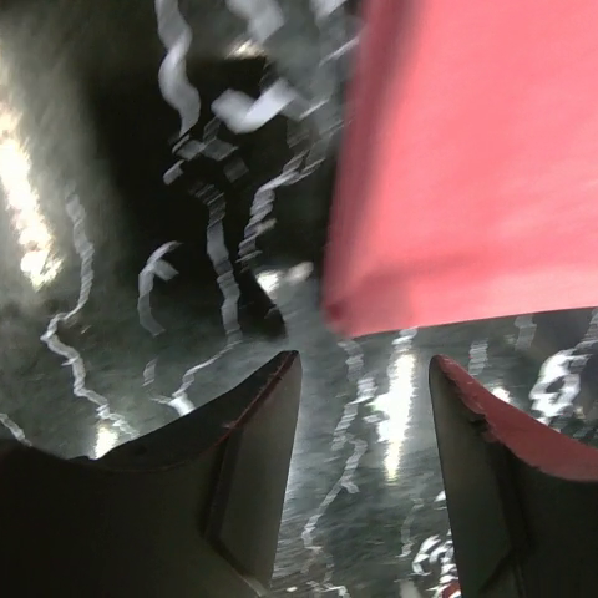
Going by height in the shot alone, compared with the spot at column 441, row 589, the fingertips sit higher.
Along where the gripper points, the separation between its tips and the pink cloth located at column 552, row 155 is 5.6 cm.
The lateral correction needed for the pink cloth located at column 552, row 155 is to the right.
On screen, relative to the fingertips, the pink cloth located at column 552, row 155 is higher.
